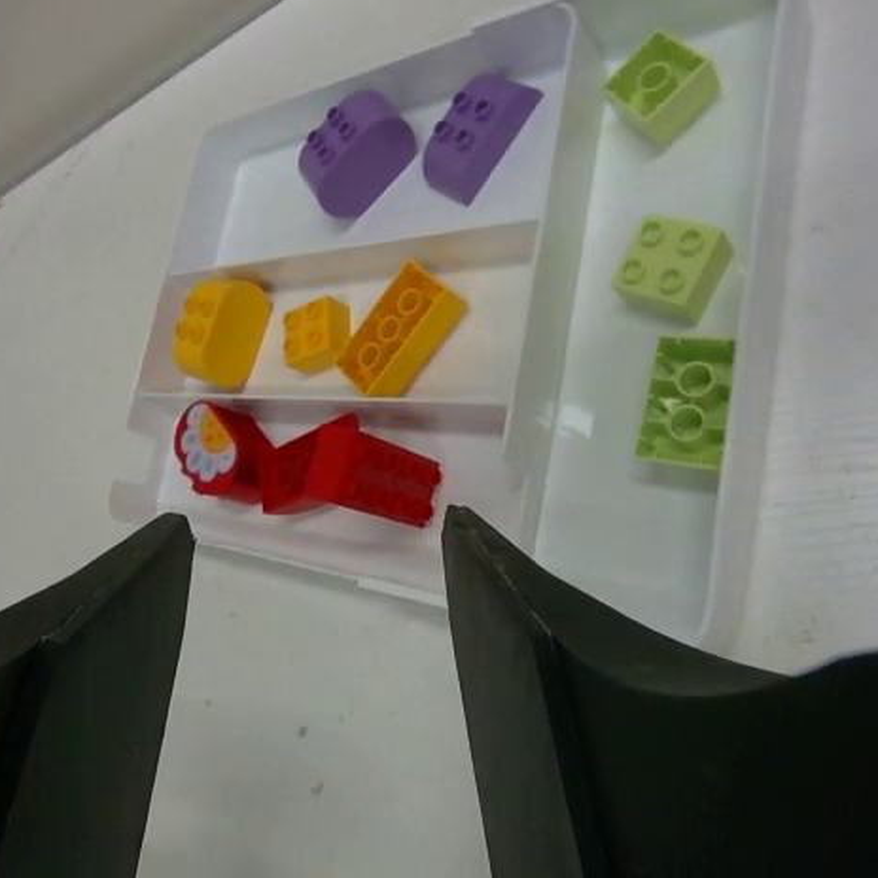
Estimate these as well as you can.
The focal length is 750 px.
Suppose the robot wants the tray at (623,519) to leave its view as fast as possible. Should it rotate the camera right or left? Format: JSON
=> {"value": "left"}
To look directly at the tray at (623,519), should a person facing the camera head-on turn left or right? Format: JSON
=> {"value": "left"}
